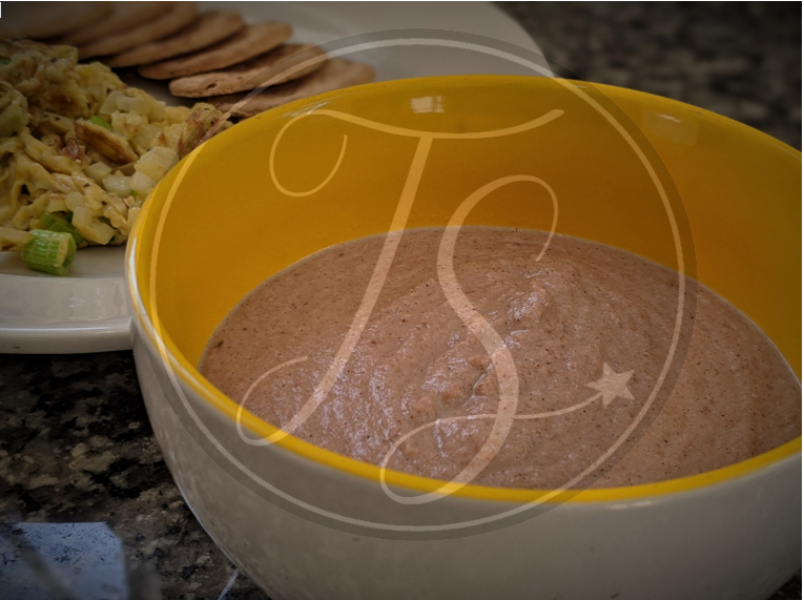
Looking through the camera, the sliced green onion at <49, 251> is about 0.319 metres away.
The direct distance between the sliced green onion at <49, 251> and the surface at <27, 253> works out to 0.008 metres.
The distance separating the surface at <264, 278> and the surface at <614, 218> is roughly 0.088 metres.
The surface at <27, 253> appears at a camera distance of 0.323 metres.
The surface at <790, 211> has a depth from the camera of 0.288 metres.
